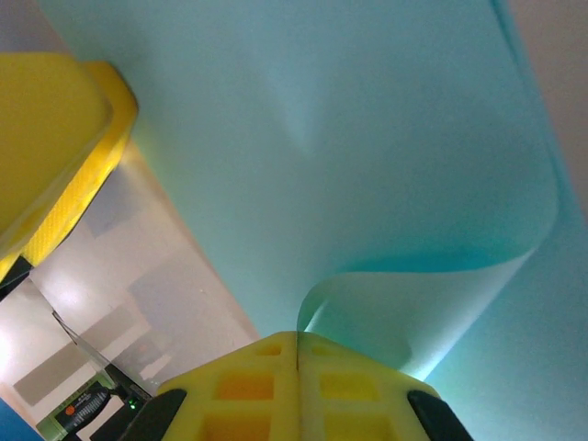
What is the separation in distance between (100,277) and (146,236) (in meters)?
0.121

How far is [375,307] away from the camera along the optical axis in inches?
3.07

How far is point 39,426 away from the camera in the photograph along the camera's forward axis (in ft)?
1.803

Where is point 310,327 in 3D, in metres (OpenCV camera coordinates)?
(0.005, 0.029, 0.098)

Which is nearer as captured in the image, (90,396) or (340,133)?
(340,133)

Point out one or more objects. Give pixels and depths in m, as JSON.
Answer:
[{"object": "sheet", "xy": [322, 138], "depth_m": 0.065}]

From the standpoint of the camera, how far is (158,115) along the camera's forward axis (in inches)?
3.65

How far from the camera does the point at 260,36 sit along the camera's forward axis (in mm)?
61

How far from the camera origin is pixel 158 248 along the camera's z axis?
14.3cm

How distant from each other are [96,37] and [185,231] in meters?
0.059

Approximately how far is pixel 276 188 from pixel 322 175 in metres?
0.014

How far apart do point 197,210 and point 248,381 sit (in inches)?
2.08

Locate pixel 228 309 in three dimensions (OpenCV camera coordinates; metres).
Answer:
(-0.024, 0.033, 0.133)

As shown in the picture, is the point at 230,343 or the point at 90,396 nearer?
the point at 230,343

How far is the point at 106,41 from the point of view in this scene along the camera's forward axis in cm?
8.9

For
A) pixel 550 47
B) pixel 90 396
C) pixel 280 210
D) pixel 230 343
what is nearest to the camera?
pixel 550 47

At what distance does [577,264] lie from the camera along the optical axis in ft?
0.162

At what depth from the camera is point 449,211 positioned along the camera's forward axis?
0.057m
